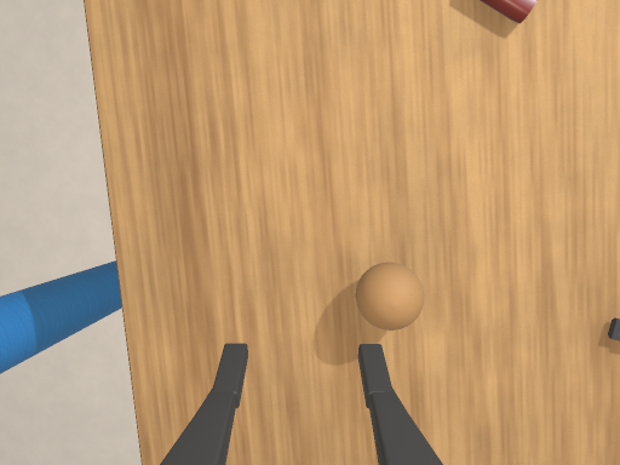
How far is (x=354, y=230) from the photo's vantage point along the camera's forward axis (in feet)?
0.867

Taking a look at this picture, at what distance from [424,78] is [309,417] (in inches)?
9.79

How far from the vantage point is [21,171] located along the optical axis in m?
0.963

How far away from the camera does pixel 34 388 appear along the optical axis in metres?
1.021

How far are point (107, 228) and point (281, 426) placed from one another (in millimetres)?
852

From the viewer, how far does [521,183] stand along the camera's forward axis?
254 mm

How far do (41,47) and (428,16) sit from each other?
3.410 ft

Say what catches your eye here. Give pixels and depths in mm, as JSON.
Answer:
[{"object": "ball", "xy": [390, 296], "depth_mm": 225}]

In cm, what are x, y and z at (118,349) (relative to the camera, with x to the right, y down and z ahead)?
(-49.7, 30.2, 99.5)

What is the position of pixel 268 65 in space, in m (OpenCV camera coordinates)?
(-0.028, -0.111, 0.257)

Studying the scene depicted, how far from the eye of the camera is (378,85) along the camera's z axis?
0.253m

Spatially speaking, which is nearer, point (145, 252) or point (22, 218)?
point (145, 252)

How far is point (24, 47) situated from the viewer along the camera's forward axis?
931 millimetres

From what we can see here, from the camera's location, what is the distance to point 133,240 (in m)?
0.275

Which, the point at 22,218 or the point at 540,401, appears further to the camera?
the point at 22,218

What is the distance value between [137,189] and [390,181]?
0.578 ft

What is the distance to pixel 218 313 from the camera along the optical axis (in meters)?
0.276
